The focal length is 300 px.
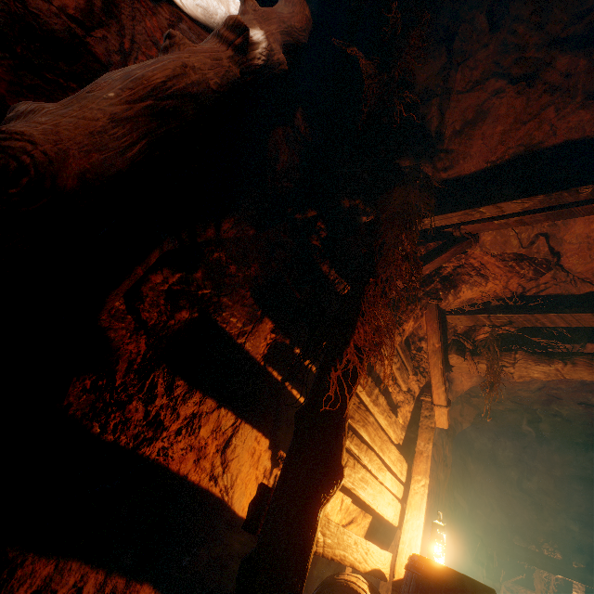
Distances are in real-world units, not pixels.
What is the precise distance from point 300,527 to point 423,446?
3.02m

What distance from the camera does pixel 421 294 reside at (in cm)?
401

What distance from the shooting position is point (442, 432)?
6527 millimetres

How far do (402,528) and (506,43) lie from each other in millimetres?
4926

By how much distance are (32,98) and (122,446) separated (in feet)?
5.31

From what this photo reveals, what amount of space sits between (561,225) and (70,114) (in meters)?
4.37

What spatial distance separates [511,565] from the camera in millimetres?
10414

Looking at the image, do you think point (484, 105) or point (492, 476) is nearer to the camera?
point (484, 105)

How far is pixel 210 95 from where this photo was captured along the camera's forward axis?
1358 mm

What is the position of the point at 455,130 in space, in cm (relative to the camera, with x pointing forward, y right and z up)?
(297, 158, 166)

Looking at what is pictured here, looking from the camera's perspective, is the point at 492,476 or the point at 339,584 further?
the point at 492,476

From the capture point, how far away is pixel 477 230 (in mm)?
3512

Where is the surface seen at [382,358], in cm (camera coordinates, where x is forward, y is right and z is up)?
(207, 60, -43)

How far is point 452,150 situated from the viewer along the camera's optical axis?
3135 millimetres

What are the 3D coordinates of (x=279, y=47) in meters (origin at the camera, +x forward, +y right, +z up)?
(1.85, -0.11, 1.55)

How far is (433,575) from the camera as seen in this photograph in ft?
7.34

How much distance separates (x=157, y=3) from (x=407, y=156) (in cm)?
261

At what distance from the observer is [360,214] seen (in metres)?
3.55

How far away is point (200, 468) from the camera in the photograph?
79.0 inches

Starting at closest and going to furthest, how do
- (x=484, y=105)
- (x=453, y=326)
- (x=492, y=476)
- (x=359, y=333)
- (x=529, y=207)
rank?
(x=359, y=333) < (x=484, y=105) < (x=529, y=207) < (x=453, y=326) < (x=492, y=476)

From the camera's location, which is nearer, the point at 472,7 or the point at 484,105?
the point at 472,7

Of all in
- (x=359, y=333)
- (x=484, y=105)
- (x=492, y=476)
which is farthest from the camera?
(x=492, y=476)

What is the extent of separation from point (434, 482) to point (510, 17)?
23.0ft
